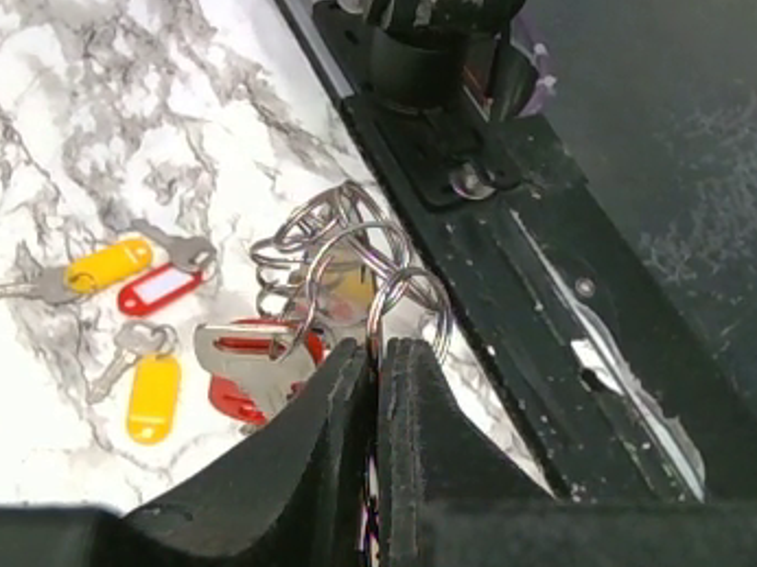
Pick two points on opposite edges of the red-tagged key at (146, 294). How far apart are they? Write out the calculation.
Physical span ≈ 4.2 cm
Opposite edges: (119, 310), (188, 271)
Apparent span = sqrt((188 - 119)^2 + (310 - 271)^2) = 79 px
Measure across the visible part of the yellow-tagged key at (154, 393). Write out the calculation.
Physical span ≈ 4.5 cm
Opposite edges: (146, 442), (161, 356)
Apparent span = sqrt((161 - 146)^2 + (442 - 356)^2) = 87 px
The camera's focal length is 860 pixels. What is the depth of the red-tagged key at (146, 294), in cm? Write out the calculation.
Distance = focal length * physical span / apparent span = 860 * 4.2 / 79 = 45.7 cm
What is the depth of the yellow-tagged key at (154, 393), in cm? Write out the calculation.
Distance = focal length * physical span / apparent span = 860 * 4.5 / 87 = 44.5 cm
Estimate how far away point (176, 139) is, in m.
0.532
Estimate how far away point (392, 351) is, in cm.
13.5
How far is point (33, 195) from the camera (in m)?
0.490
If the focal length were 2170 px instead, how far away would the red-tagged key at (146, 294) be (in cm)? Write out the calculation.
Distance = focal length * physical span / apparent span = 2170 * 4.2 / 79 = 115.4 cm
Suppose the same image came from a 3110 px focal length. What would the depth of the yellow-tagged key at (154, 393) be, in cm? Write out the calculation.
Distance = focal length * physical span / apparent span = 3110 * 4.5 / 87 = 160.9 cm
